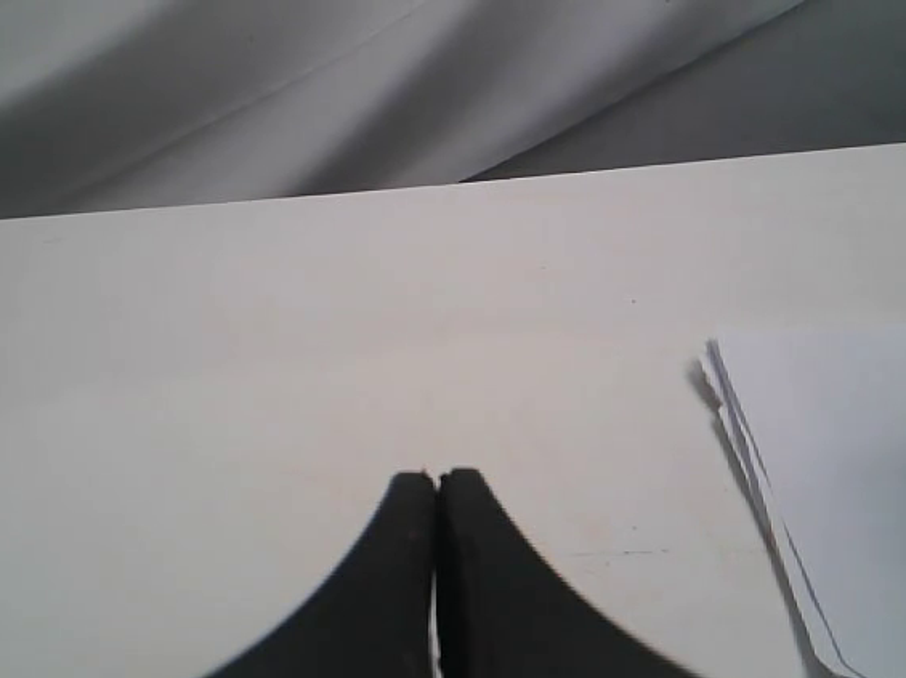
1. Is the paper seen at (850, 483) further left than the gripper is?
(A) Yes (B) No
B
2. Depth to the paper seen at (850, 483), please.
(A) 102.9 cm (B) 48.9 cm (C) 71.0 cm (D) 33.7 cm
D
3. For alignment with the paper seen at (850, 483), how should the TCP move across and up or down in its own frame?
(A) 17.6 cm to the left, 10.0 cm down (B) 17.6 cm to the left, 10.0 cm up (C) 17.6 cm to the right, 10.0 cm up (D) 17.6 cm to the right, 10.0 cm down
D
